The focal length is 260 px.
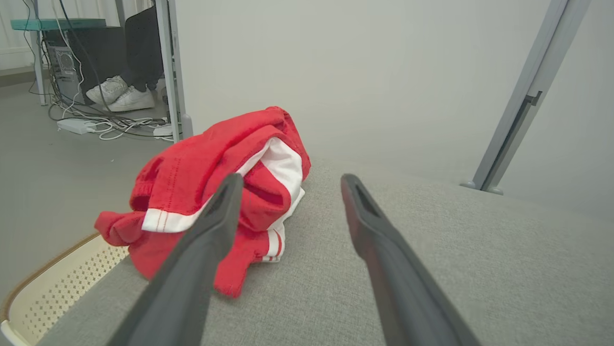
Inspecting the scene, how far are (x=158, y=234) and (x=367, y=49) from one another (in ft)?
2.134

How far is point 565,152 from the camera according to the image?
2.022 feet

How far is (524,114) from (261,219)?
2.334ft

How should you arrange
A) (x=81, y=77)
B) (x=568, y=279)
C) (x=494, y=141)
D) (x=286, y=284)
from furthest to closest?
1. (x=81, y=77)
2. (x=494, y=141)
3. (x=568, y=279)
4. (x=286, y=284)

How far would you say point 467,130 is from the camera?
673 millimetres

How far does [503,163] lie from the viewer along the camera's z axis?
680 mm

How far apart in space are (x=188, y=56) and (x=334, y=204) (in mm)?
821

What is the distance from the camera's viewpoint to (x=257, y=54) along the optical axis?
0.770m

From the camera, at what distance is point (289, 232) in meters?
0.289

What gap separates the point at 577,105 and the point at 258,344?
31.76 inches

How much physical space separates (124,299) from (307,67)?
2.280 ft

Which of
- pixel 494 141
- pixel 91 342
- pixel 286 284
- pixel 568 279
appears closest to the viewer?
pixel 91 342

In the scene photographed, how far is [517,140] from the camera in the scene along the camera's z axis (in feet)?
2.113

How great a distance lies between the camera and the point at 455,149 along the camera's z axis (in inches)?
27.82

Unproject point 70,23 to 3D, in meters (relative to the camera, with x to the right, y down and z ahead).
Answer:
(-1.306, -0.822, 1.263)

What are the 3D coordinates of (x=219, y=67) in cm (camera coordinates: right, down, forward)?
(-29.5, -35.5, 83.5)

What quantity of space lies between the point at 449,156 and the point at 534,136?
19.7 centimetres

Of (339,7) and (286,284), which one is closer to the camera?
(286,284)

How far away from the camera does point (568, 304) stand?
235mm

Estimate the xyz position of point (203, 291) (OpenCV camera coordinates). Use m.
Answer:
(-0.027, 0.031, 0.066)

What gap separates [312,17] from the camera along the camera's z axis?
2.200 ft

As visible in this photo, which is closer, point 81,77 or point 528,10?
point 528,10

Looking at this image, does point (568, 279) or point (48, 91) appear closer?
point (568, 279)
